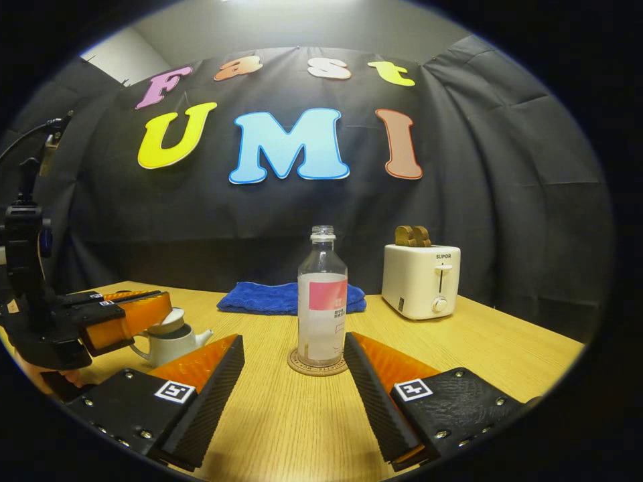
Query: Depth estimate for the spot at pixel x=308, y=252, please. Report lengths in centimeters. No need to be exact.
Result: roughly 61 centimeters
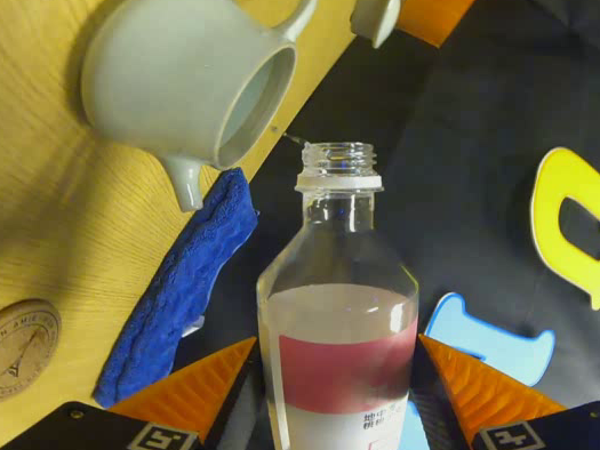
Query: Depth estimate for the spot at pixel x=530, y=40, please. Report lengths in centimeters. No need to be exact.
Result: roughly 61 centimeters
